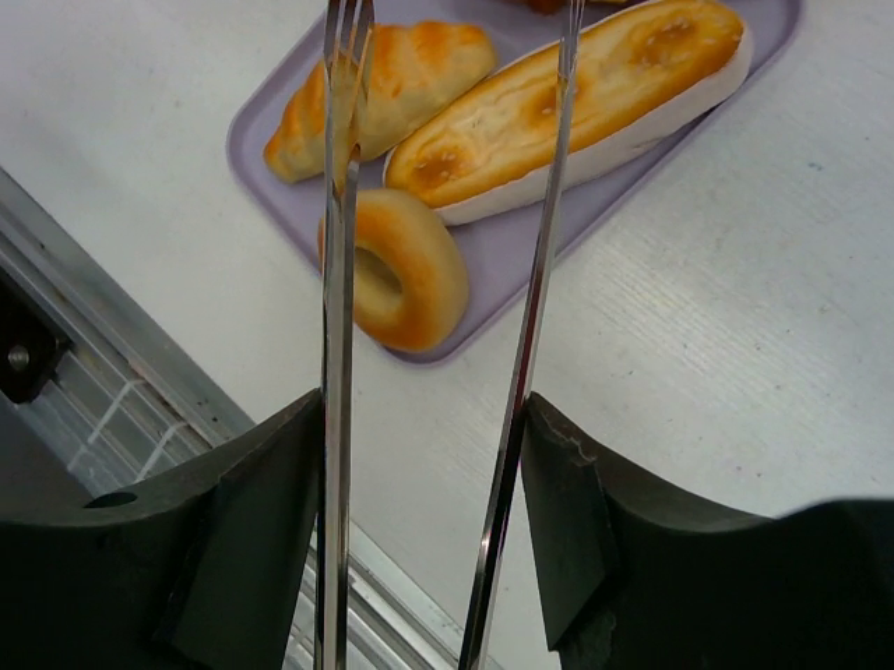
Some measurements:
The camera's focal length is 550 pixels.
Question for the scene: gripper goes 40 cm ahead in its facing direction — is the tray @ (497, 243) still beyond it? (yes/no)

No

If you want to line up with the tray, is it a left or a right move?

right

